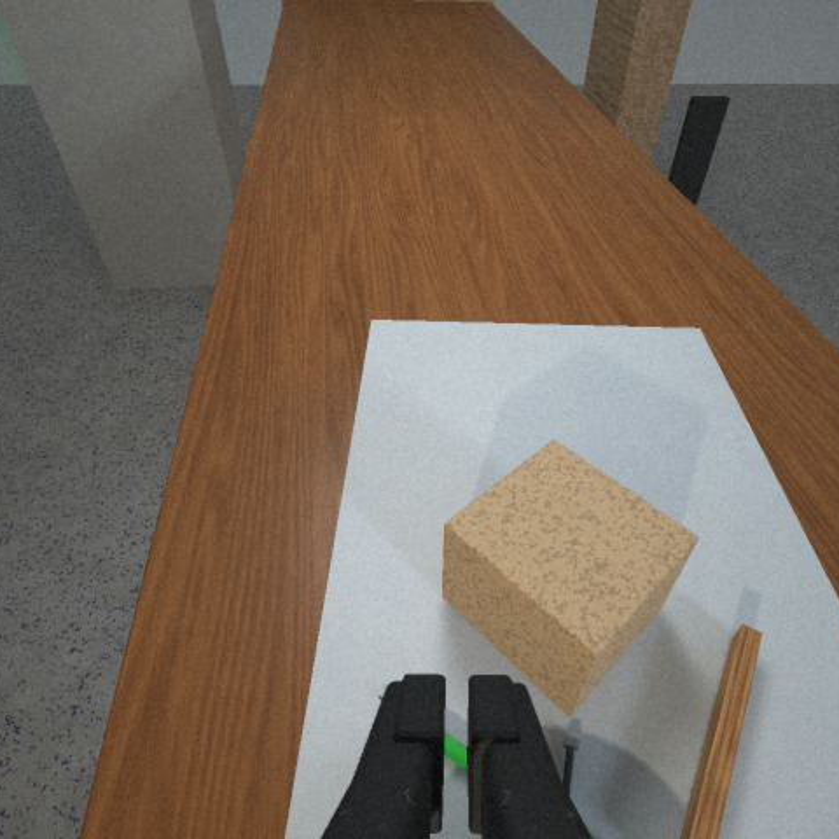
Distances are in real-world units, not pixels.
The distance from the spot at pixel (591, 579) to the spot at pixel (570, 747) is 0.08 metres.
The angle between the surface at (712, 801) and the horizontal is 0°.
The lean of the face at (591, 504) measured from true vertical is 90°.
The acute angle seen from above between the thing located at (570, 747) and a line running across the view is 73°.
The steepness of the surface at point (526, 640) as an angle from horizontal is 90°.
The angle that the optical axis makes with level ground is 44°.
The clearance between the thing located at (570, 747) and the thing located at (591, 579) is 0.01 metres.
